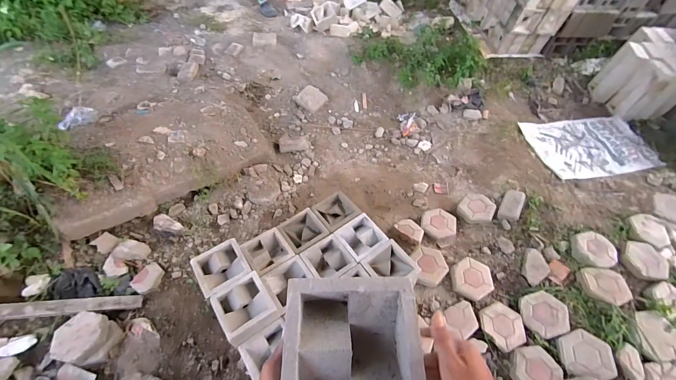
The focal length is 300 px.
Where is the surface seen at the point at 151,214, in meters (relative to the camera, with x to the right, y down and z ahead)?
(-1.073, 0.140, 1.728)

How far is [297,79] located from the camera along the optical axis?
258.1cm

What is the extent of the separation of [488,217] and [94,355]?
6.842ft

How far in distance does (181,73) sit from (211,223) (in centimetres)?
128.2

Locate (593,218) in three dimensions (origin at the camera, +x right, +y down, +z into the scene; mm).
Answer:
(1482, 163, 1737)

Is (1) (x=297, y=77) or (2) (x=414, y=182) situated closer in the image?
(2) (x=414, y=182)

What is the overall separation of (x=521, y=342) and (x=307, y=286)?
1.425 metres

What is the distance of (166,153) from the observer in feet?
5.673

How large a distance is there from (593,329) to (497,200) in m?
0.774

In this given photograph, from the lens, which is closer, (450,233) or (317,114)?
(450,233)

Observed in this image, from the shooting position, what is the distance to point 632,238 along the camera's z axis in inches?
65.10

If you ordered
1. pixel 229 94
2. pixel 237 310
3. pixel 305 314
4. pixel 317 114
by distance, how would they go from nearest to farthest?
1. pixel 305 314
2. pixel 237 310
3. pixel 229 94
4. pixel 317 114

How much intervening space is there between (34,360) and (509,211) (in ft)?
8.201

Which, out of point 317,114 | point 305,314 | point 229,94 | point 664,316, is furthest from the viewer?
point 317,114

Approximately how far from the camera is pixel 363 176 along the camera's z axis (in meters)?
2.130

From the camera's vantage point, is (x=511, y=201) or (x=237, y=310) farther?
(x=511, y=201)

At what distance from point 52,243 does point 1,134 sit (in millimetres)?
551

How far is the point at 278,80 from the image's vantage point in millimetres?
2527

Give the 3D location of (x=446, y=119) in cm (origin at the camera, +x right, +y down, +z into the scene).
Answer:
(84.2, -54.5, 232.8)

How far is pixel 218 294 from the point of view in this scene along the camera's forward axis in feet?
3.927

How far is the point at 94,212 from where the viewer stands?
147.9 cm

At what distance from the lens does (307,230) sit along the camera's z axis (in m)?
1.546

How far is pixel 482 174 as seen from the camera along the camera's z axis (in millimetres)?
2047
